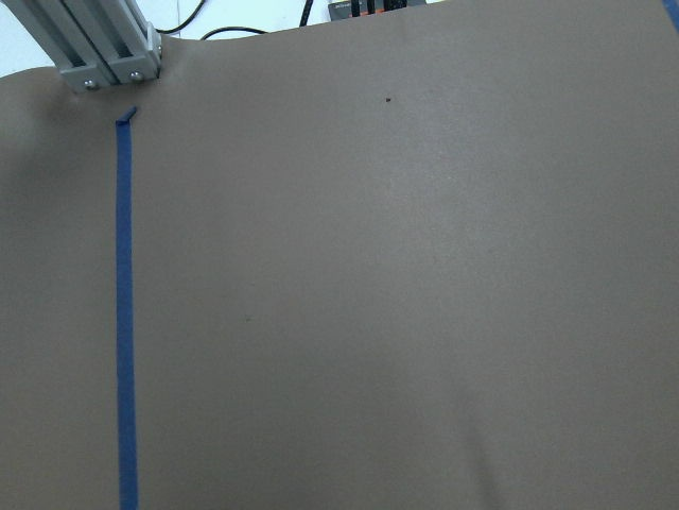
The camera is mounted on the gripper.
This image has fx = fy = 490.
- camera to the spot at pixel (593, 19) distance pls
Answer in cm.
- approx. 35.6 centimeters
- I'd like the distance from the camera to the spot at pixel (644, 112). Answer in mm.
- approx. 326 millimeters
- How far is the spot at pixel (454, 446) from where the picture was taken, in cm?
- approx. 26.1 centimeters
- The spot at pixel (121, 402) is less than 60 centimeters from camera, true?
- yes
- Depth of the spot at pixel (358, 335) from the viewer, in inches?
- approx. 11.2 inches
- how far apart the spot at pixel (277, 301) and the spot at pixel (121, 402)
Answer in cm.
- approx. 10.4 centimeters
